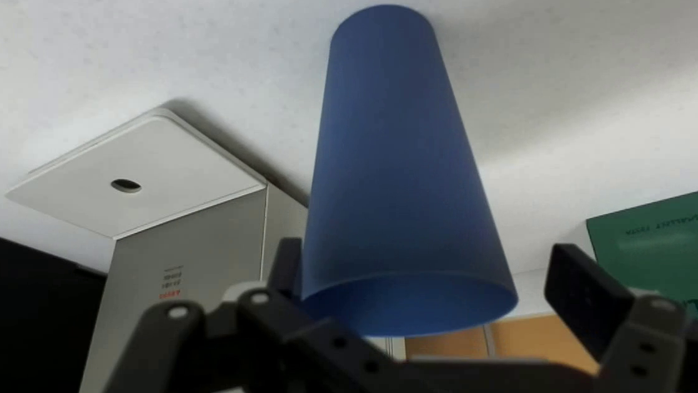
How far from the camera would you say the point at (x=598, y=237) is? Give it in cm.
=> 43.0 centimeters
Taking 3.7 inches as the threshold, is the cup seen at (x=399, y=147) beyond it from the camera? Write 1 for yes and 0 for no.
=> 1
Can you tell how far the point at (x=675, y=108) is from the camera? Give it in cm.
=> 30.7 centimeters
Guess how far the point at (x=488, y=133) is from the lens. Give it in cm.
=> 32.7 centimeters
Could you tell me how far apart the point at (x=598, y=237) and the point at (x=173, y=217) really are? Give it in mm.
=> 383 millimeters
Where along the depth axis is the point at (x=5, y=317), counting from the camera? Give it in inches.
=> 17.6 inches
